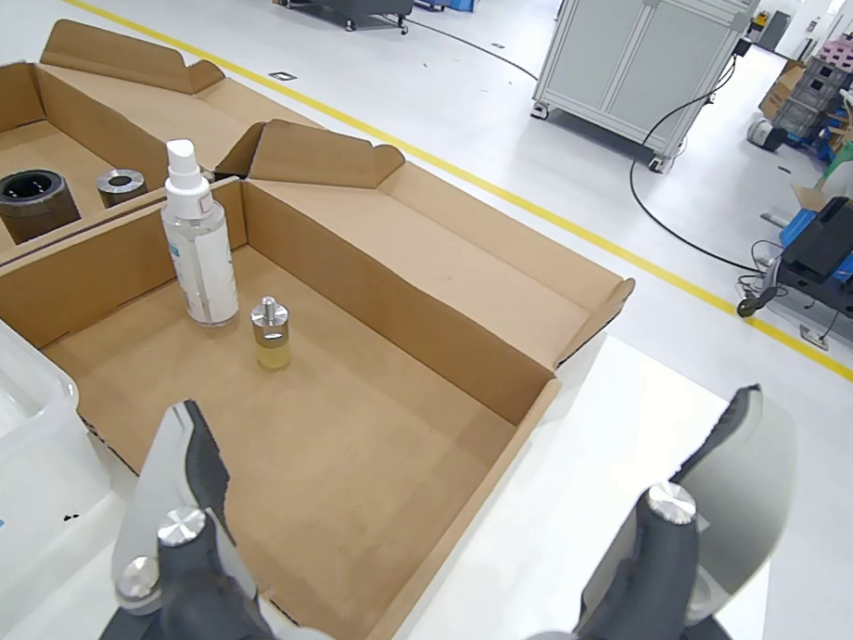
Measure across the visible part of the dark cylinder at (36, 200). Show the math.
Real span ≈ 5.1 cm
Edge pixels: (0, 216), (67, 187)
Apparent span = √((67 - 0)² + (216 - 187)²) = 73 px
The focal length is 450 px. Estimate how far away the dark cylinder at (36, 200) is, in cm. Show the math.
Depth = focal length × real span / apparent span = 450 × 5.1 / 73 = 31.4 cm
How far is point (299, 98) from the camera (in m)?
2.103
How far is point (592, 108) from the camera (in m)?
2.615
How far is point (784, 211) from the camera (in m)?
2.714
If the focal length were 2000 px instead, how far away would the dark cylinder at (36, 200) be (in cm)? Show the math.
Depth = focal length × real span / apparent span = 2000 × 5.1 / 73 = 139.7 cm
